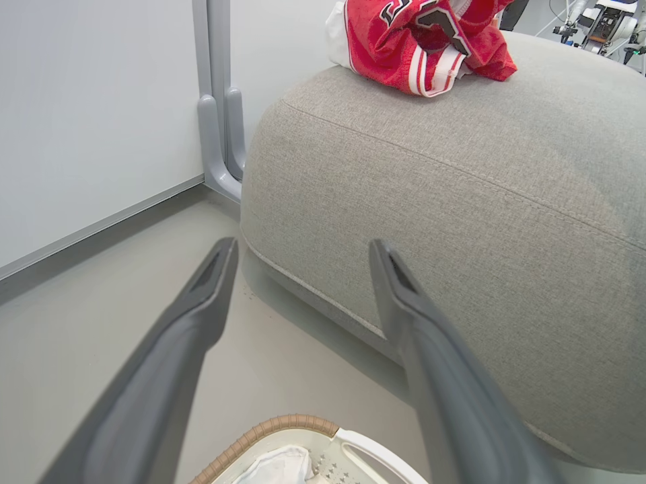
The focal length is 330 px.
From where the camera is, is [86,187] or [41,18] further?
[86,187]

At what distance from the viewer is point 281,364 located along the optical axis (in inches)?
18.82

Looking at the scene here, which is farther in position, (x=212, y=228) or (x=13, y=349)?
(x=212, y=228)

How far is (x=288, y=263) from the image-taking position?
1.441 feet

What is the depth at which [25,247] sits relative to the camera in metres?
0.433

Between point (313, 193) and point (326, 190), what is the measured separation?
1.6 centimetres

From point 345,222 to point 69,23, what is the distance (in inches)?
16.39

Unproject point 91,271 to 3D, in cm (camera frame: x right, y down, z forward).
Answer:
(-39.9, 5.2, 52.7)

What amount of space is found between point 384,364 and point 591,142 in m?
0.373

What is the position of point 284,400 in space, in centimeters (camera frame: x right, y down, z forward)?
(-5.1, 21.3, 44.1)

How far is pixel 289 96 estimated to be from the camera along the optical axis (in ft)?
1.261

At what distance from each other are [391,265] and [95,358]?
0.497 meters

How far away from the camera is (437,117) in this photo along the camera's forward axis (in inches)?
13.06

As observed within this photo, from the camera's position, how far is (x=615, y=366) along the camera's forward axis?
27.8 cm

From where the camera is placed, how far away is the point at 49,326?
0.447 m

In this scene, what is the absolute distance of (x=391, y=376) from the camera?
19.49 inches

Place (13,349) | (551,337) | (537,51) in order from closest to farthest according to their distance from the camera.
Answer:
(551,337) → (13,349) → (537,51)

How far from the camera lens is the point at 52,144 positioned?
402 mm

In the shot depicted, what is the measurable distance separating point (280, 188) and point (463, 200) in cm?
19.6

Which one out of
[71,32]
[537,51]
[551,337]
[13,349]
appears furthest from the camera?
[537,51]

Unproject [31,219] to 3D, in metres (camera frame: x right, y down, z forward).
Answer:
(-0.417, -0.032, 0.424)

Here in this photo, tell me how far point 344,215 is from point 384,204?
4.6cm
